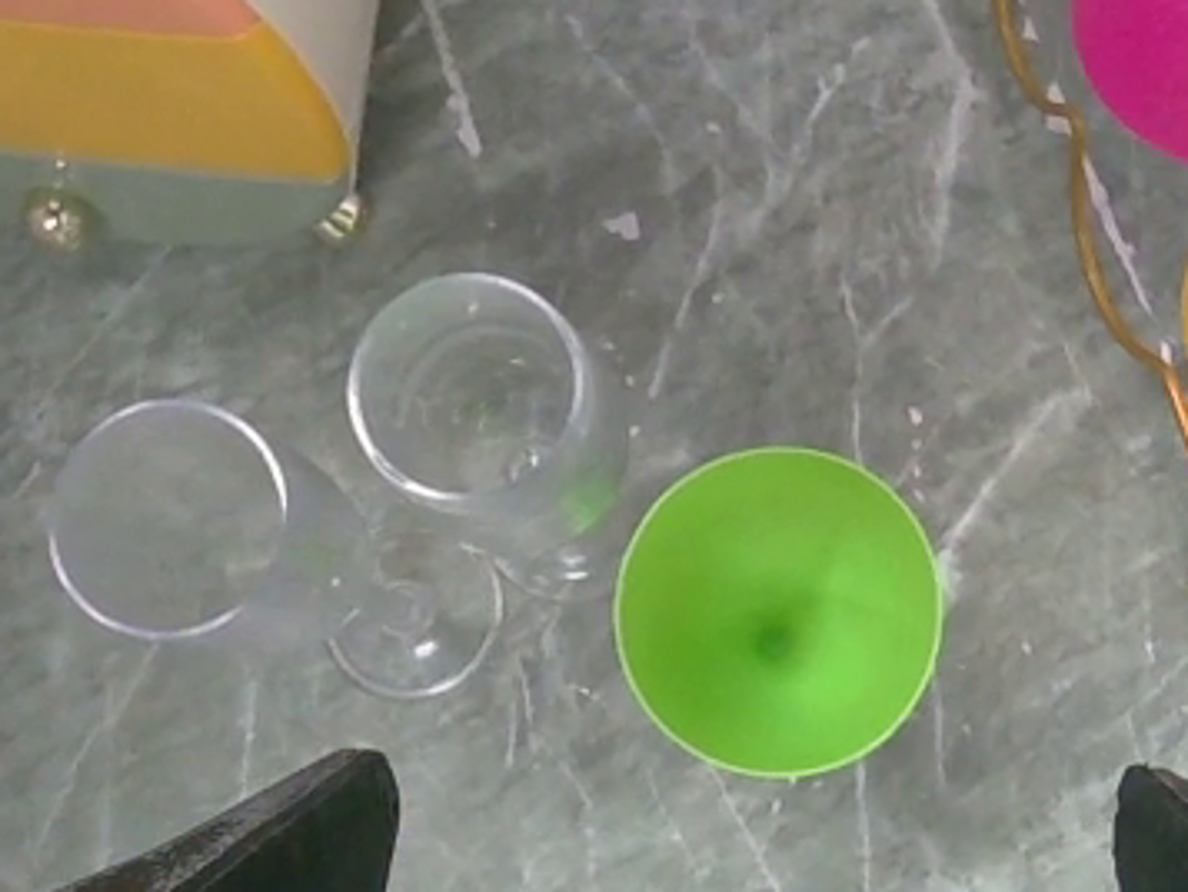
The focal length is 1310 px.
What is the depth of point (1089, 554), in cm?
49.8
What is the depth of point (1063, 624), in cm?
49.5
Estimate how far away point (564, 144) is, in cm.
51.2
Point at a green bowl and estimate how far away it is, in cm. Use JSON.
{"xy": [777, 584], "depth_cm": 41.9}
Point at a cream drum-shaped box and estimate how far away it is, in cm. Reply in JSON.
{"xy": [81, 24], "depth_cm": 33.1}
